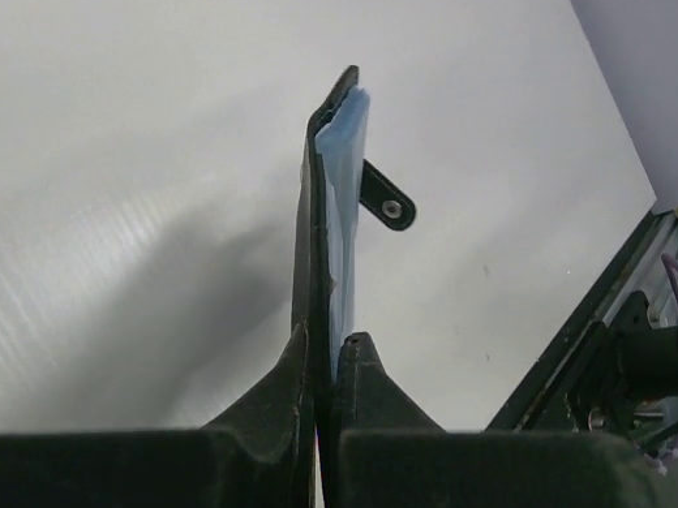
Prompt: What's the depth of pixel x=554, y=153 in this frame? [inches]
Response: approximately 19.9 inches

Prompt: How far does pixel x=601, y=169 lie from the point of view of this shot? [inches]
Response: approximately 22.2 inches

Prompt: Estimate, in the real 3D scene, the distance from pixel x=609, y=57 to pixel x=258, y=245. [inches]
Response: approximately 22.9 inches

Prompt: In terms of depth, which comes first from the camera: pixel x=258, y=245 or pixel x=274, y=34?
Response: pixel x=258, y=245

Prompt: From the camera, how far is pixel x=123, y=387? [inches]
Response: approximately 8.8 inches

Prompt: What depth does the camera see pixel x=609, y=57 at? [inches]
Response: approximately 25.2 inches

